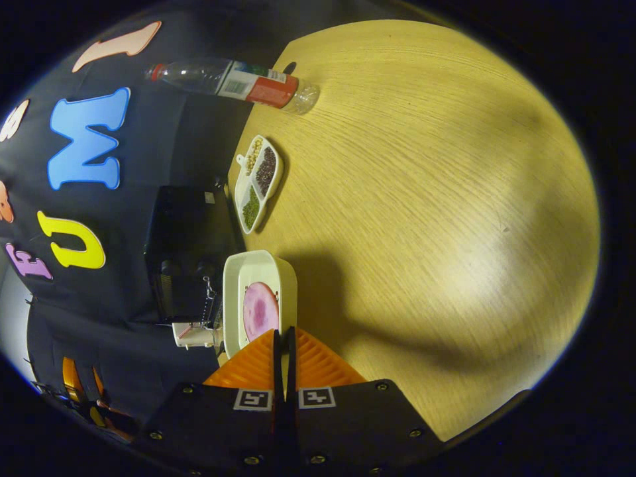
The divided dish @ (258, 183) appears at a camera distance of 12.1 in.
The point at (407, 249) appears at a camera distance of 5.3 in.
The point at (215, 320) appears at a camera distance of 20.2 in.
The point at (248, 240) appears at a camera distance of 14.8 in.
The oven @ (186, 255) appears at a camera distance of 12.1 in.
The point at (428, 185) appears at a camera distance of 4.8 in.
